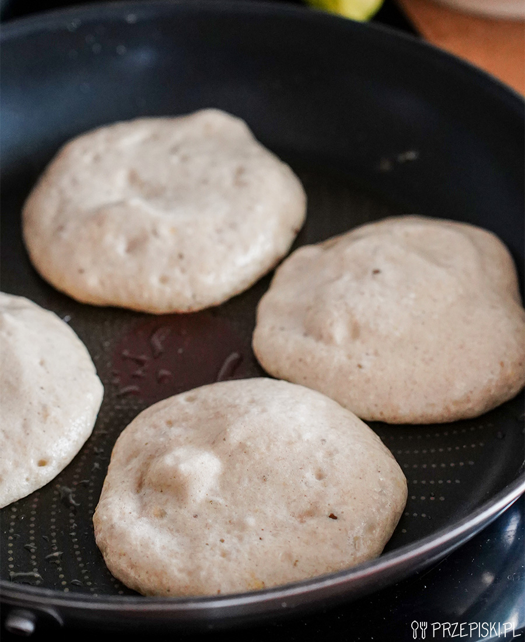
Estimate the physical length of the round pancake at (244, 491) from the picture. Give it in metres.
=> 0.100 metres
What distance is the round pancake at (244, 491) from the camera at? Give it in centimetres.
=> 36.5 centimetres
